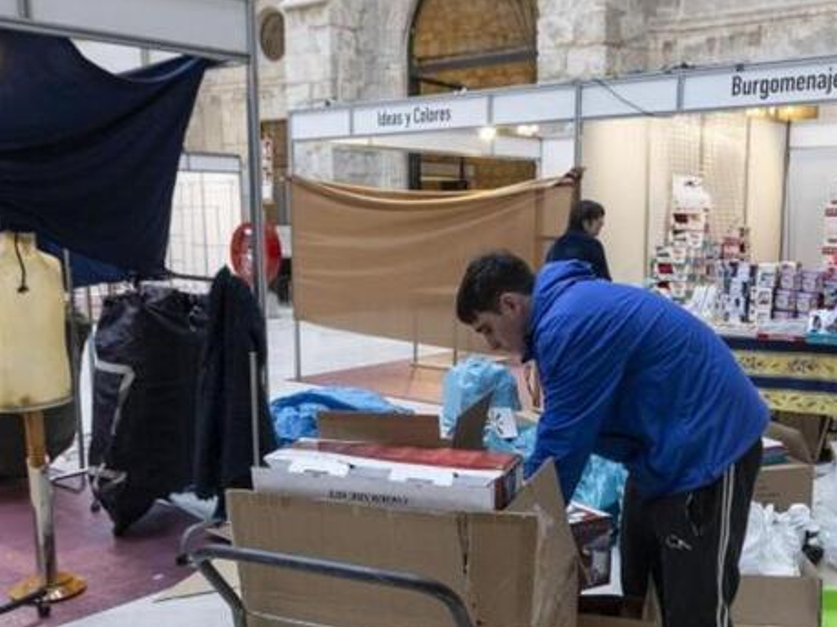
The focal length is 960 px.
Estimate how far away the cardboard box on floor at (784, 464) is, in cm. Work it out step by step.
Edges: (783, 423), (783, 508)
True size ≈ 39.1 cm
Size in the image = 508 - 423 = 85 px
Distance from the camera = focal length × true size / size in the image = 960 × 39.1 / 85 = 441.6 cm
